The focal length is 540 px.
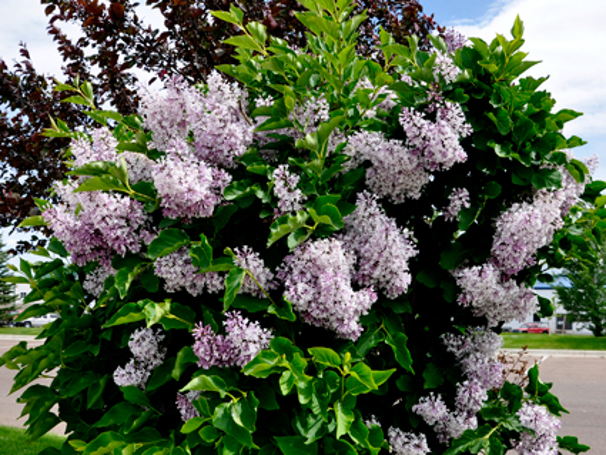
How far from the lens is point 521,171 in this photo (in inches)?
85.7

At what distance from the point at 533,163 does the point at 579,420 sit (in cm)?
836

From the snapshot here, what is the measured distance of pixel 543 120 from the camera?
2.21m

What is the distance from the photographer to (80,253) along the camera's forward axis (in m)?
2.08

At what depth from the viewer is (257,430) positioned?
75.2 inches

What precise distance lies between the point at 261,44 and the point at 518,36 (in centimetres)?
104

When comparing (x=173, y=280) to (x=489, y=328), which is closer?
(x=173, y=280)

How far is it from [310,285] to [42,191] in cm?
344

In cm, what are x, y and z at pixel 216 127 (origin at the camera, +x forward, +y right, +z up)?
(206, -33, 38)

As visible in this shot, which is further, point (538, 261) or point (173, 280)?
point (538, 261)

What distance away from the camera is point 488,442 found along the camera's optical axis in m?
2.18

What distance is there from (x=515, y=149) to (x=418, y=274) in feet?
2.04

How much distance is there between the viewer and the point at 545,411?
2.28 m

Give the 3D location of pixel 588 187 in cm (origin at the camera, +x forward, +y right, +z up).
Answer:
(254, 131, 18)

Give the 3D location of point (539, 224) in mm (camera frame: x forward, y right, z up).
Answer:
(2036, 876, 10)

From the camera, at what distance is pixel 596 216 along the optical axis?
2.45 meters

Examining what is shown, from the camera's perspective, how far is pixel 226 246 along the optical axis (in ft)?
6.70

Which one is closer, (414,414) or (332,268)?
(332,268)

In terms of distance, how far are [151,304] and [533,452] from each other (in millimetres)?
1683

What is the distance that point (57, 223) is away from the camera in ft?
6.51

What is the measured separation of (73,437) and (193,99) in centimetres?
150
